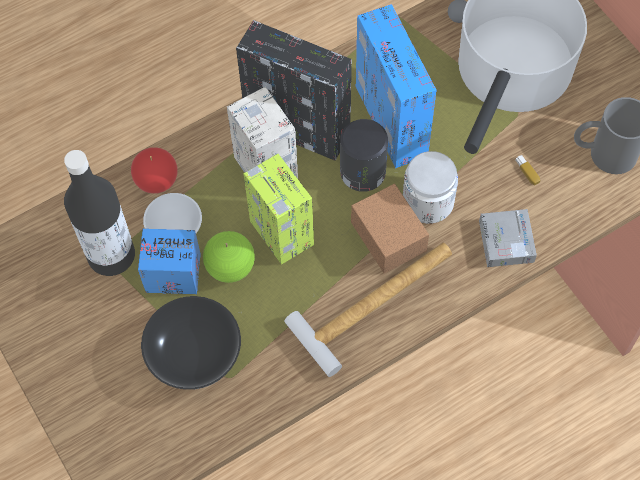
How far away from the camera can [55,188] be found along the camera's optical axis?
10.064 ft

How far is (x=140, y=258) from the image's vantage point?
1890 mm

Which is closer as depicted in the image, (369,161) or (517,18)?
(369,161)

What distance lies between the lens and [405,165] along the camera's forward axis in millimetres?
2052

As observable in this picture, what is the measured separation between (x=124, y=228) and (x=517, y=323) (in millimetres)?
1269

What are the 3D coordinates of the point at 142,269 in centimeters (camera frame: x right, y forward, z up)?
(-26.5, 188.2, -4.4)

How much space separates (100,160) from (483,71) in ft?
4.398

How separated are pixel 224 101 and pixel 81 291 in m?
1.288

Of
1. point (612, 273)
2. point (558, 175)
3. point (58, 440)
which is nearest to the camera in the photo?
point (58, 440)

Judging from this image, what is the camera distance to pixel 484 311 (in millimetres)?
2911

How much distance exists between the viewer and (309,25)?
3269mm

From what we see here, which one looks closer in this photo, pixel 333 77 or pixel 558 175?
pixel 333 77

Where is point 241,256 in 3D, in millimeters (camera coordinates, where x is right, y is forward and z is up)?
(-119, 1911, -25)

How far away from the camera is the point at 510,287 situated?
1958 mm

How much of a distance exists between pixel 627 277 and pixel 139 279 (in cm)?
113.5

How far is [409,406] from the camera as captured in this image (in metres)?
2.813

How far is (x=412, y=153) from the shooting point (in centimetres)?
202.7
